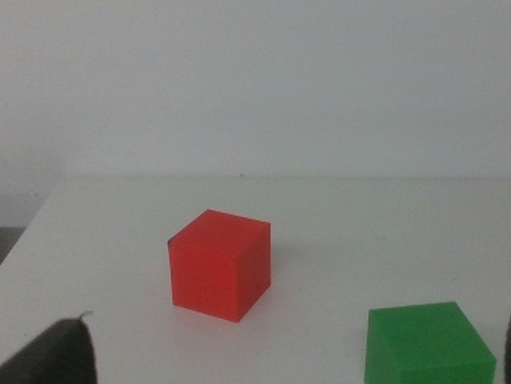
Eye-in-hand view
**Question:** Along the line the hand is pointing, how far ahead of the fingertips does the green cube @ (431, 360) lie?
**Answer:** ~18.7 cm

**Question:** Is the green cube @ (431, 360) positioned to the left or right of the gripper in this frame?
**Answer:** right

